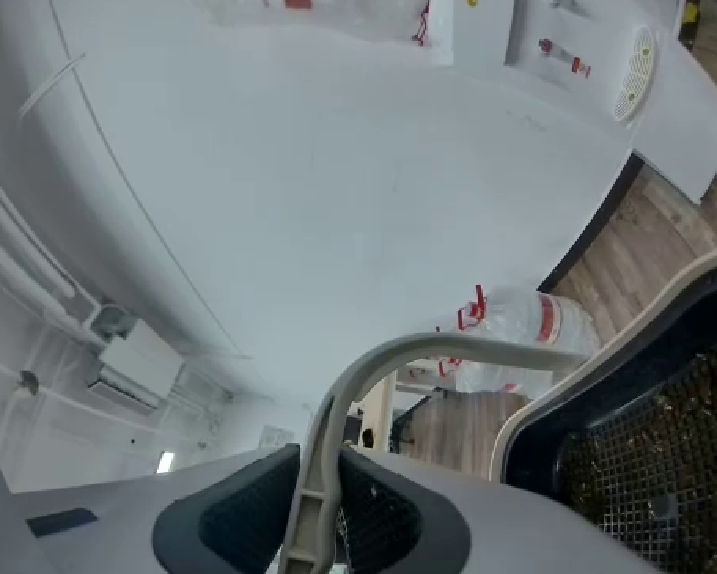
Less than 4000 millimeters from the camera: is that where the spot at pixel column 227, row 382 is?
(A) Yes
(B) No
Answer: (A) Yes
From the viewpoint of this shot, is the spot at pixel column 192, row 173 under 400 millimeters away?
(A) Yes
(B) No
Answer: (B) No
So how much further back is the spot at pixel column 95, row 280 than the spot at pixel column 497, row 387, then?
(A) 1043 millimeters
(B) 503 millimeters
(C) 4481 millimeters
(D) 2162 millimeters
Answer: (B) 503 millimeters
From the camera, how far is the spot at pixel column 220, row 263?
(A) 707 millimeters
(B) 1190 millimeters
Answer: (B) 1190 millimeters
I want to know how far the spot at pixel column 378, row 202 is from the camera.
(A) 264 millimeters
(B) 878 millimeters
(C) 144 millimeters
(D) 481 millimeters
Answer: (B) 878 millimeters
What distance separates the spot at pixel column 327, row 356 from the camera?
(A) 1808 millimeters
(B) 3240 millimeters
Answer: (A) 1808 millimeters
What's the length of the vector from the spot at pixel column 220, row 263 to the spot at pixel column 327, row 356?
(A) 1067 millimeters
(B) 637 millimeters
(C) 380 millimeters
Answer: (A) 1067 millimeters
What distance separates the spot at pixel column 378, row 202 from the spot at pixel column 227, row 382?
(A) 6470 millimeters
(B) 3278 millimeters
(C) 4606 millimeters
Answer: (B) 3278 millimeters
